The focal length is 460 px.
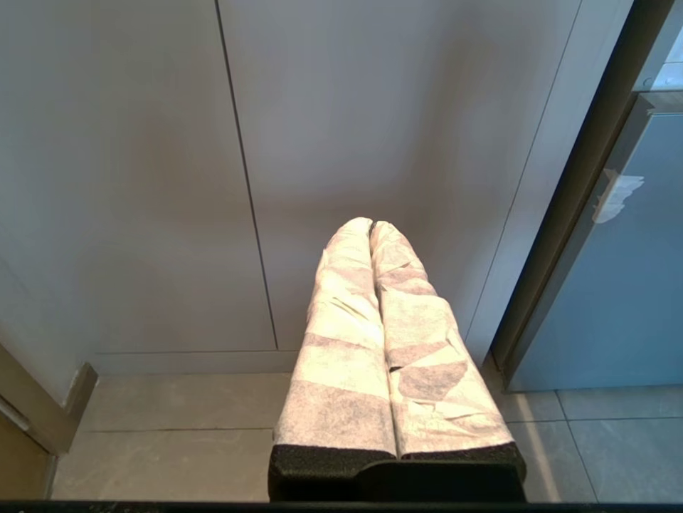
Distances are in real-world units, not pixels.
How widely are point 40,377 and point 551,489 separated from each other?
1.15 meters

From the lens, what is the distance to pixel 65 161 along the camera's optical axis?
0.73 meters

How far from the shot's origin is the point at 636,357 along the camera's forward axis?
3.615 ft

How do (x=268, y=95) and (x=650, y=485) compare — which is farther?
(x=650, y=485)

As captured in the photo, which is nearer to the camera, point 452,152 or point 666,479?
point 452,152

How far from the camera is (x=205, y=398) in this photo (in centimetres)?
119.2

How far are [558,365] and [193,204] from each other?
89.4cm

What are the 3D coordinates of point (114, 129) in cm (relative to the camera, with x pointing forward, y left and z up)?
(69.7, 34.5, 19.2)

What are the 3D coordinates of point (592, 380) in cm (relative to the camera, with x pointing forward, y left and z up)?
(117.7, -61.6, -30.7)

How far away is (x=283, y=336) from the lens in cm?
112.8

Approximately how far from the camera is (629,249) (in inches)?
32.58

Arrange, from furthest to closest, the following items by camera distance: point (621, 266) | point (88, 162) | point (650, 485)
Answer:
point (650, 485), point (621, 266), point (88, 162)

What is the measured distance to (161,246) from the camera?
883 mm

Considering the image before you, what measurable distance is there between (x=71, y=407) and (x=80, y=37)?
0.88 meters

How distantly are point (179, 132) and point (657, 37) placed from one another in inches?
26.56

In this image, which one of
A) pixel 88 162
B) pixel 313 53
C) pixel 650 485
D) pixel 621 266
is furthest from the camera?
pixel 650 485

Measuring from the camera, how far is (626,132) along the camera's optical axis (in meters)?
0.69

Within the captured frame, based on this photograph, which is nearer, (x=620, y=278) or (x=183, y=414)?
(x=620, y=278)

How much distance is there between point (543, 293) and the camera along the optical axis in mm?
962

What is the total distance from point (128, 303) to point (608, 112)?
966mm

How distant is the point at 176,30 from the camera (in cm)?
59.9

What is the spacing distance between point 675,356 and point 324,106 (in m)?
1.01

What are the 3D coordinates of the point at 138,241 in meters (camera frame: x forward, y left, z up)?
(0.870, 0.385, 0.029)
